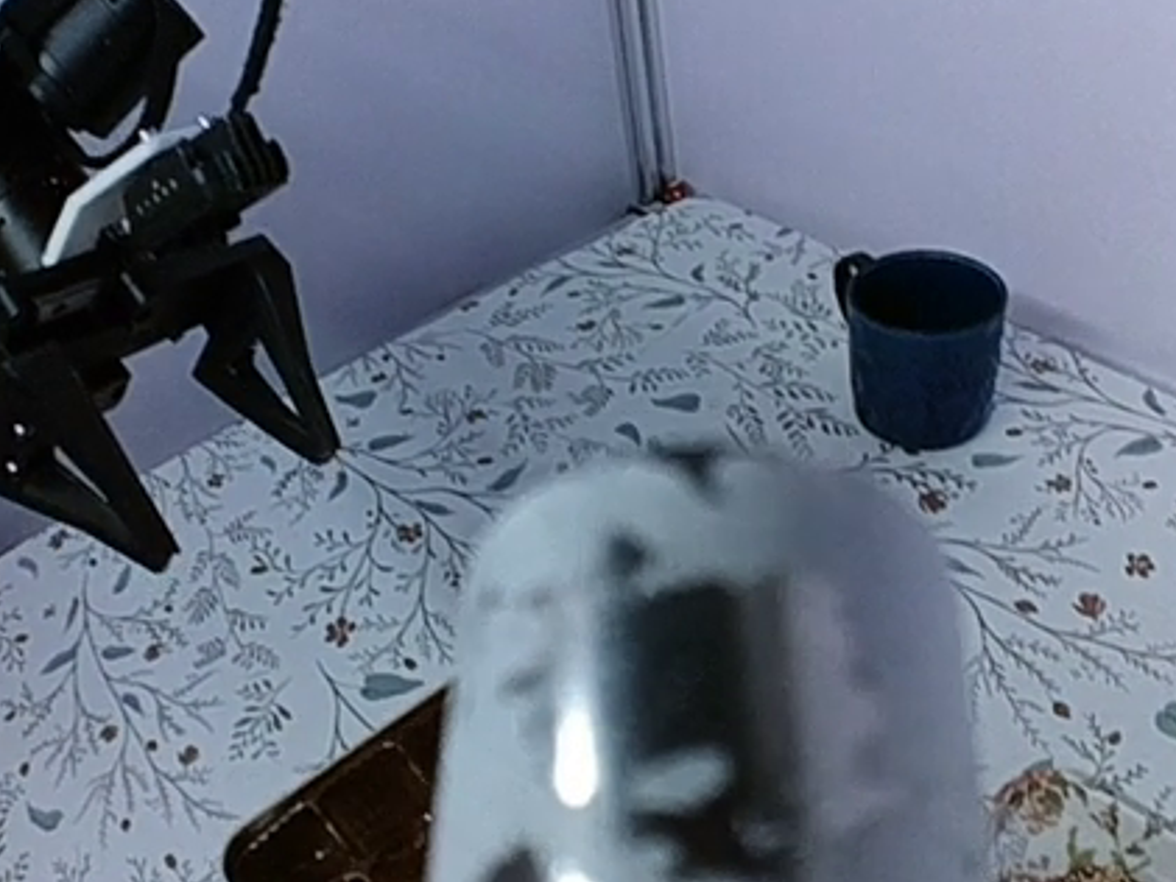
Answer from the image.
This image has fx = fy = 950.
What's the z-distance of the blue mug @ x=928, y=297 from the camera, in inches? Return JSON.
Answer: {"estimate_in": 21.8}
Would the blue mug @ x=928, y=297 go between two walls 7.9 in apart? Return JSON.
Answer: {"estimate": true}
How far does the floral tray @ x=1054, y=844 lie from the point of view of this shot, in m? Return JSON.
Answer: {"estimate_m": 0.079}
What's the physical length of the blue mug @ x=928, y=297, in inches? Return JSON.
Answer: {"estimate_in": 4.5}
